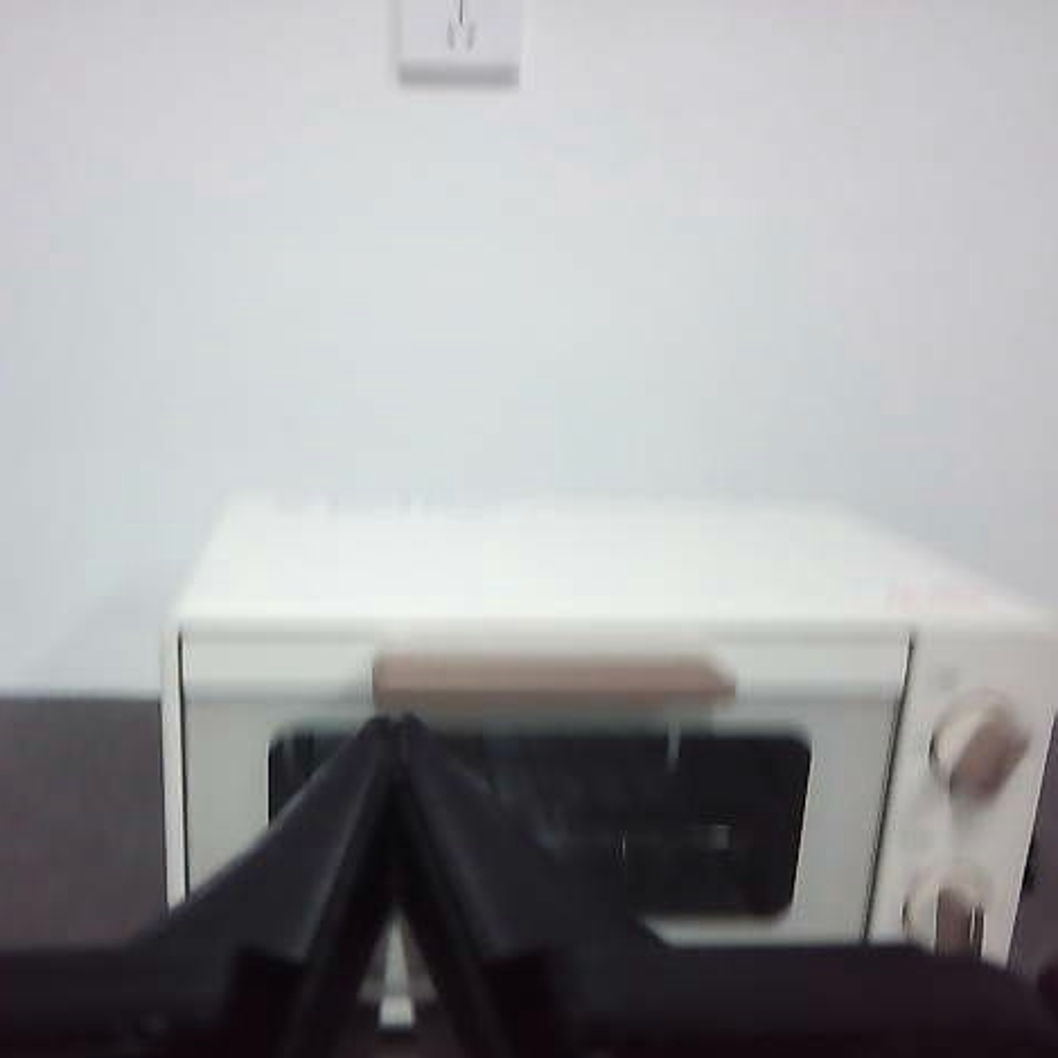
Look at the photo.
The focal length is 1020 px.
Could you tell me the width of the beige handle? 0.020 m
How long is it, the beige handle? 0.138 m
